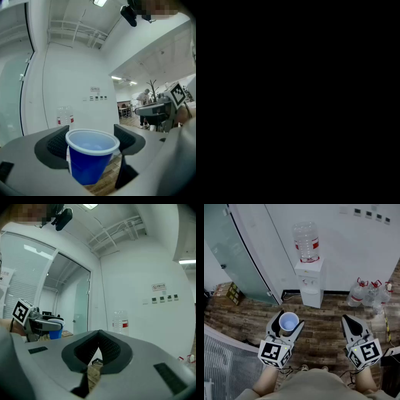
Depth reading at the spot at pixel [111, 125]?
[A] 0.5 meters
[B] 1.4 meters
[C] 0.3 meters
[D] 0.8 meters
B
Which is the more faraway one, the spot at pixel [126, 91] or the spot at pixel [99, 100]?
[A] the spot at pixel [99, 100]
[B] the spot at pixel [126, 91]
B
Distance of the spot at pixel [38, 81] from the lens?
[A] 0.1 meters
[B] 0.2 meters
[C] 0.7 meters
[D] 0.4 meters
C
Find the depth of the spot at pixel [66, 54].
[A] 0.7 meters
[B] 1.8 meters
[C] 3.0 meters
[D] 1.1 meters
D
